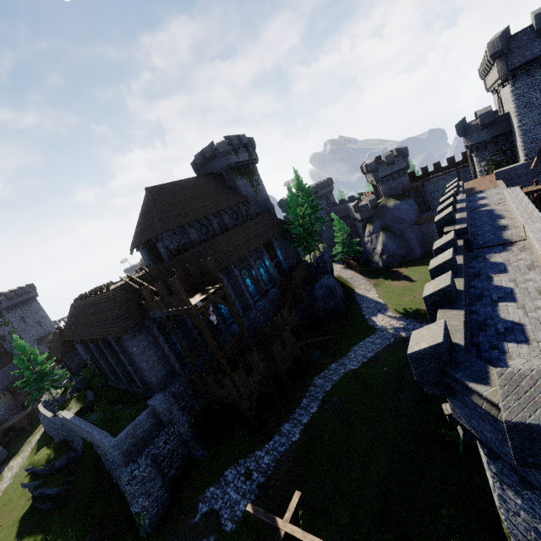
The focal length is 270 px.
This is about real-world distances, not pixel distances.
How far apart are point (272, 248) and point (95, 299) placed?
21.2 metres

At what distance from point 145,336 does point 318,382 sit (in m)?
15.4

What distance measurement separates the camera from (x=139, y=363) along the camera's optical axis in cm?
2194

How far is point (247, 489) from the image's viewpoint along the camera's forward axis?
55.2ft

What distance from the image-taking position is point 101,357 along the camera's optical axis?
2619 centimetres

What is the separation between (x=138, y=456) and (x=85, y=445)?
9.97 metres

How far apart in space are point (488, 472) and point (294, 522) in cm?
784

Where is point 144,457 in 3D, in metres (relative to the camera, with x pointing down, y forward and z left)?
(13.19, 19.06, 8.85)

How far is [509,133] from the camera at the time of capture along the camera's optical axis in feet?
106

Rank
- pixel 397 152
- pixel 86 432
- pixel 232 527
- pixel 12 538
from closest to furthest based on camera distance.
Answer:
1. pixel 232 527
2. pixel 86 432
3. pixel 12 538
4. pixel 397 152

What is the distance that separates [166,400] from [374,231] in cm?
4206

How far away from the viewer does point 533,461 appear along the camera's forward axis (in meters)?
6.35

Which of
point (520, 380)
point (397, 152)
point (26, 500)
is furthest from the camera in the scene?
point (397, 152)

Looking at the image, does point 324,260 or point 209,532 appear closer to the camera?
point 209,532

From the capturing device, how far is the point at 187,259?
27.7m

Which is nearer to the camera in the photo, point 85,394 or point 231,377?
point 231,377

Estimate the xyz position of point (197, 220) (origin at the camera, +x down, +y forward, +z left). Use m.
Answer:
(-5.84, 31.42, 8.49)

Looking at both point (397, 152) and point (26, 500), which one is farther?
point (397, 152)

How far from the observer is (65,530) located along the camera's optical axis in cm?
2234

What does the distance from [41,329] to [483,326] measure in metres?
78.0

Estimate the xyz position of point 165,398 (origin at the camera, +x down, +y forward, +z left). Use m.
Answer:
(10.10, 21.33, 8.30)

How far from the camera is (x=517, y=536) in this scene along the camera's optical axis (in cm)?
1058

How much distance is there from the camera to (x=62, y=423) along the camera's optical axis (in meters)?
28.9
